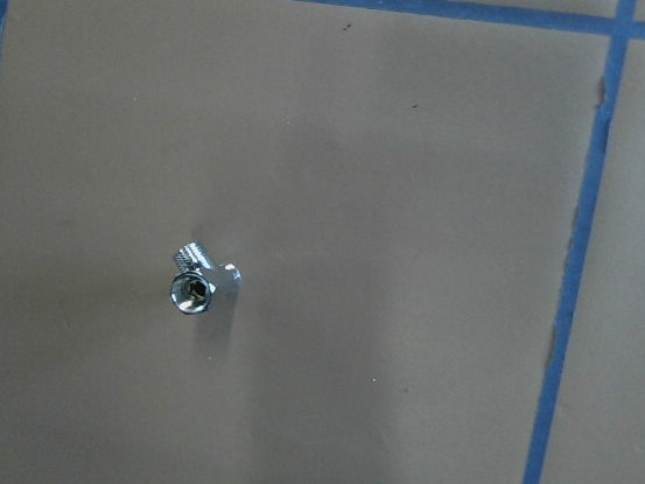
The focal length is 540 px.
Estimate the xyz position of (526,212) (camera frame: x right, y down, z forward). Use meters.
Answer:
(0.124, -0.018, 0.327)

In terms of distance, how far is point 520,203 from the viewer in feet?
1.07

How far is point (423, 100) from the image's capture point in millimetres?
331

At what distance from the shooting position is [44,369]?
0.39 meters

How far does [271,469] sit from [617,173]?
0.29m

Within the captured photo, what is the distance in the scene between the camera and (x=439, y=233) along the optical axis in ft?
1.10

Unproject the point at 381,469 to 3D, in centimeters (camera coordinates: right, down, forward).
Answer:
(3.9, 14.9, 35.4)

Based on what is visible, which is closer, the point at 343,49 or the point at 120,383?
the point at 343,49

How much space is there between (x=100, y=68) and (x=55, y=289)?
15.6cm

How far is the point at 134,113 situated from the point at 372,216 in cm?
17.3

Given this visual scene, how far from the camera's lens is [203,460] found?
37.3cm

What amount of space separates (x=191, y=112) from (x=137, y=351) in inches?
6.60

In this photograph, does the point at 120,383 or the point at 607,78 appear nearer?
the point at 607,78

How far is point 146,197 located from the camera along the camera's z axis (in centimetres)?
36.5

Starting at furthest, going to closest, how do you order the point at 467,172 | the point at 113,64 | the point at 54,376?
the point at 54,376 → the point at 113,64 → the point at 467,172

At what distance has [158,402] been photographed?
0.38 meters

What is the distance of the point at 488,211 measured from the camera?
0.33 metres

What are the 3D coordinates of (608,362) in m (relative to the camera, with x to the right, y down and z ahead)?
(0.174, 0.073, 0.327)

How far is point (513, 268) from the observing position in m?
0.33

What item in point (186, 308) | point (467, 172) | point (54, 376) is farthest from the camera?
point (54, 376)

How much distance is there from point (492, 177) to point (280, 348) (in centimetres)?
17.4

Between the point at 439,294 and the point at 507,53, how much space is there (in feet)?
0.50
